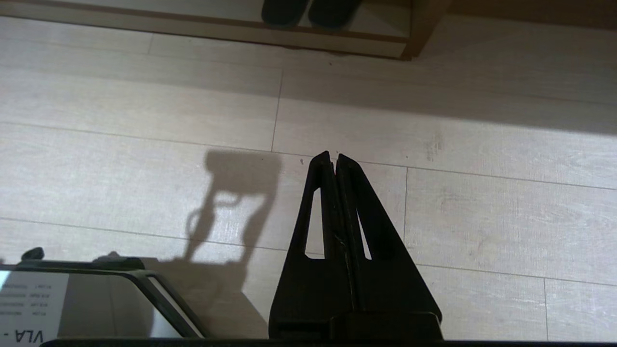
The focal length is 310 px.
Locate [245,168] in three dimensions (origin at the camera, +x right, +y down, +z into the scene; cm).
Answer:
(-13.6, -1.0, 65.9)

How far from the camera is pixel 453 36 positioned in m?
0.73

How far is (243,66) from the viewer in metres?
0.71

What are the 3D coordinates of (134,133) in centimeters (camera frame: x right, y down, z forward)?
(-37.8, -8.6, 66.7)

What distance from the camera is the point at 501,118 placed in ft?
2.29

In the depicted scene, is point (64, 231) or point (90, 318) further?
point (64, 231)

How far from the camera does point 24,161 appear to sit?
647 millimetres

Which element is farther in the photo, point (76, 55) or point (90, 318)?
point (76, 55)

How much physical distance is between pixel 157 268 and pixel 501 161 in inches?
29.85

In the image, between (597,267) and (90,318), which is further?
(597,267)

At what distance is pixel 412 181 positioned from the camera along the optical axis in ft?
2.17

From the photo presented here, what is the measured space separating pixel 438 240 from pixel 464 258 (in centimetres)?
6.3

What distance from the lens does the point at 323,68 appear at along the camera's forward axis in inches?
28.06

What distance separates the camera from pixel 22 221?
2.034 feet

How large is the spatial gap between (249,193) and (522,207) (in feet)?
1.91

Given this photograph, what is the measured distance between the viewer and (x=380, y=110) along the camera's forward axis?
27.38 inches

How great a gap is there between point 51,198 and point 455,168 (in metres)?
0.85

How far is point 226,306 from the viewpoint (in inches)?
23.55

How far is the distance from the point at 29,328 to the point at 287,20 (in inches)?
25.13

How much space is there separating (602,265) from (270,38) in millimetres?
861

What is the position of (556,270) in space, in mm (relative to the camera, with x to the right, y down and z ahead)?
(513, 202, 633)
